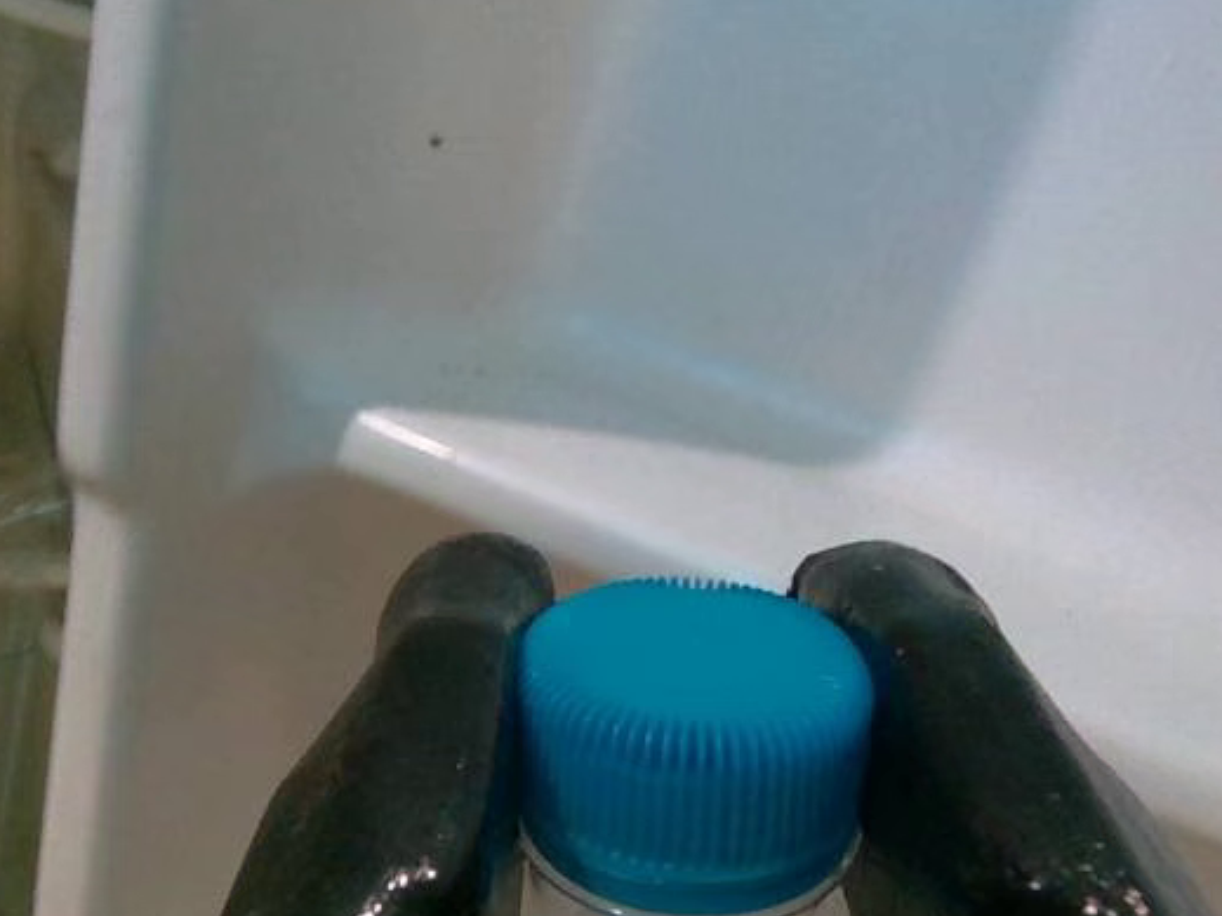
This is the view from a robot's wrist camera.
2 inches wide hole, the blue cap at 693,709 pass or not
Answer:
Yep.
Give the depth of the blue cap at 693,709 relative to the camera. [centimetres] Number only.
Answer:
6.7
